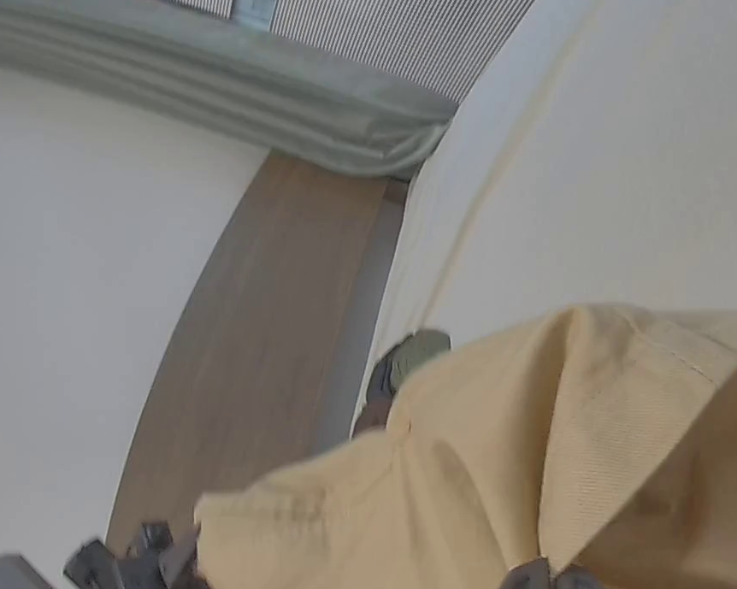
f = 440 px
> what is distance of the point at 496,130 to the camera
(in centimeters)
It's roughly 70.0 cm from the lens.
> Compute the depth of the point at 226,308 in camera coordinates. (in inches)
Somewhere near 46.6 in.
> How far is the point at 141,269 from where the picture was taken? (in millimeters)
Around 1229 mm.
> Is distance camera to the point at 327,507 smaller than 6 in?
no
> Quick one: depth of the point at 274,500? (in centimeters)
I'd say 28.9 cm.
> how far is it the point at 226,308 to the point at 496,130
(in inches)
Around 31.5 in, point to point.
